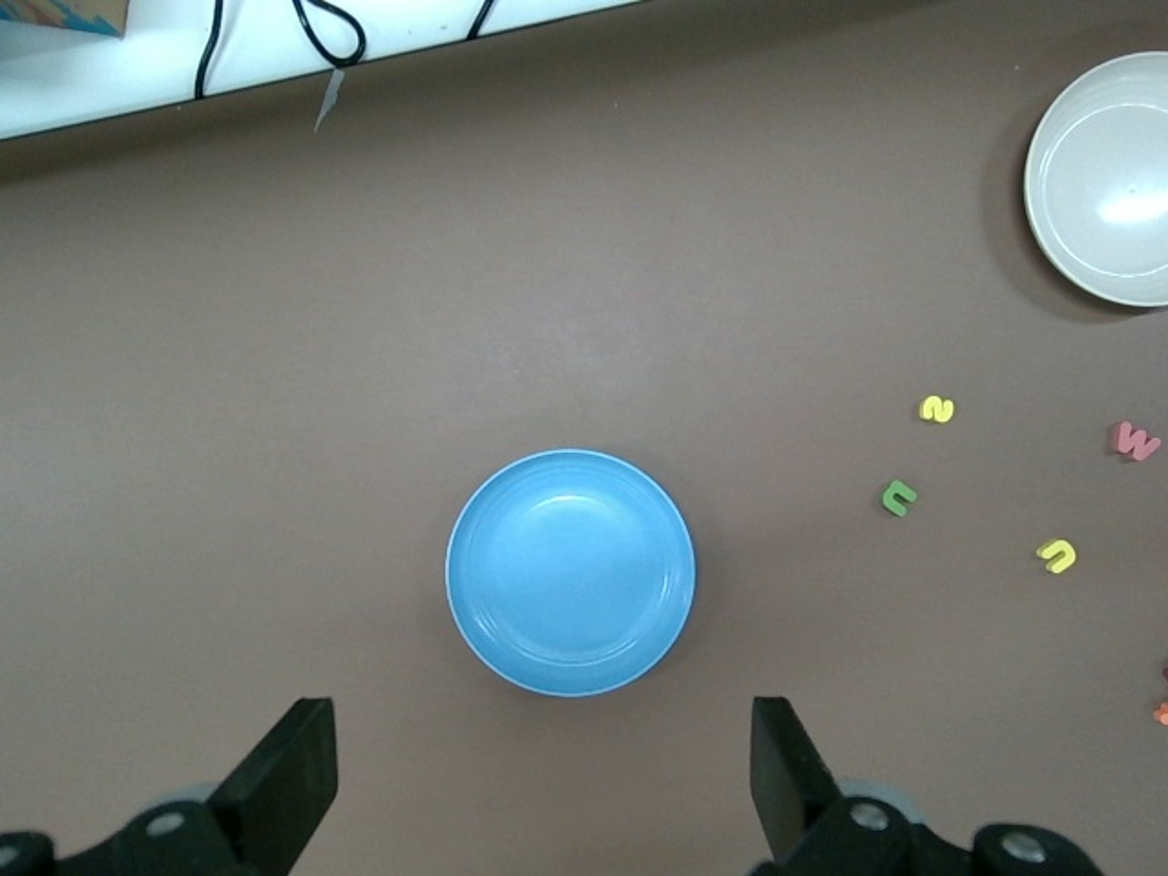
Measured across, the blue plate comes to 0.196 m.
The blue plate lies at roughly 0.577 m from the camera.
